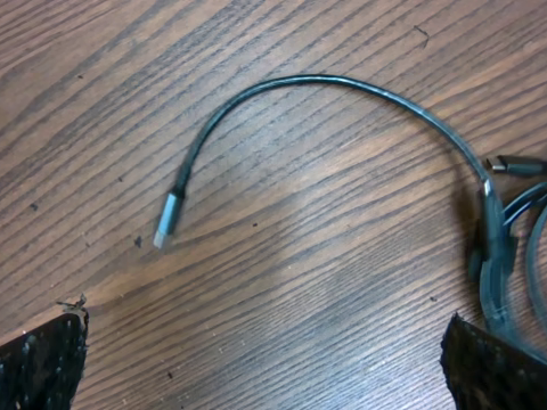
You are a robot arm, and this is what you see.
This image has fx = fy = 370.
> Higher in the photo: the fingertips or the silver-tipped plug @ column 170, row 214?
The silver-tipped plug @ column 170, row 214.
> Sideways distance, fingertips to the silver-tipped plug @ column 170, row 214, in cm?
Left: 5.2 centimetres.
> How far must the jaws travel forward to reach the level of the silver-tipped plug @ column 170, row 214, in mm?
~104 millimetres.
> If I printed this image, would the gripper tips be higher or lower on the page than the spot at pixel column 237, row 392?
Higher.
